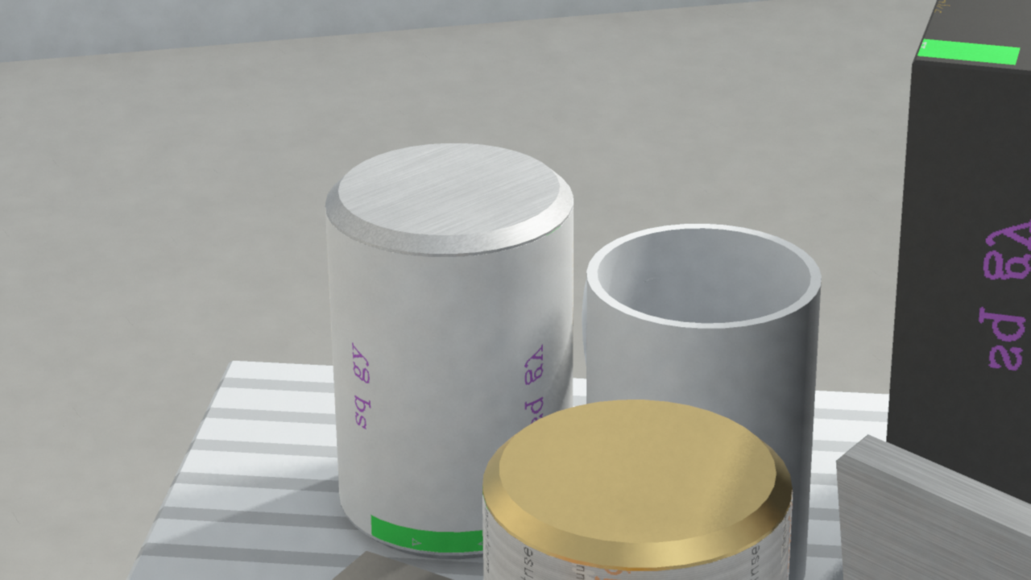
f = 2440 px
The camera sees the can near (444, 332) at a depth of 0.707 m.
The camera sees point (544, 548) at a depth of 0.558 m.
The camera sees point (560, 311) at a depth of 0.726 m.
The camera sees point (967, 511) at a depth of 0.355 m.
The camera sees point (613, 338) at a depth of 0.687 m.
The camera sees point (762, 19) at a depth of 3.748 m.
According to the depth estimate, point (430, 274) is 0.699 m from the camera.
